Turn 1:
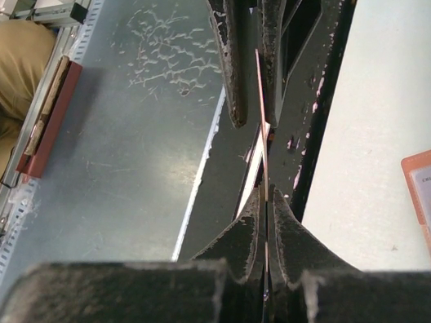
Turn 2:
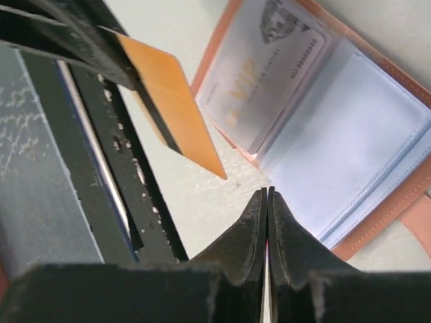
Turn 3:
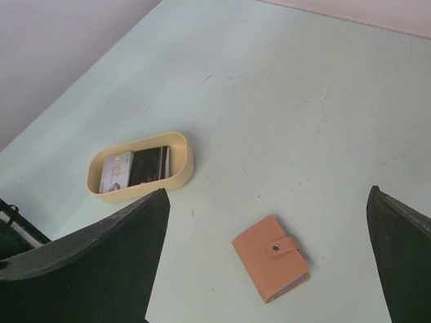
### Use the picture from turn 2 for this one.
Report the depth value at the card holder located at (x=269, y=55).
That's 20.4 centimetres.

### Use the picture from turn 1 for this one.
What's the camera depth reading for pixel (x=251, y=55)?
It's 14.4 centimetres away.

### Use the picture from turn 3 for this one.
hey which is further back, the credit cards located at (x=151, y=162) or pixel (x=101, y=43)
Pixel (x=101, y=43) is the farther one.

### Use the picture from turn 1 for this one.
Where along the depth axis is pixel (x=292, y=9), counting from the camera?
15.0 centimetres or so.

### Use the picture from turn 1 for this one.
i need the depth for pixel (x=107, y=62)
It's 59.8 centimetres away.

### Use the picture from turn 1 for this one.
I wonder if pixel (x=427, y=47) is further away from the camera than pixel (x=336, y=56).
no

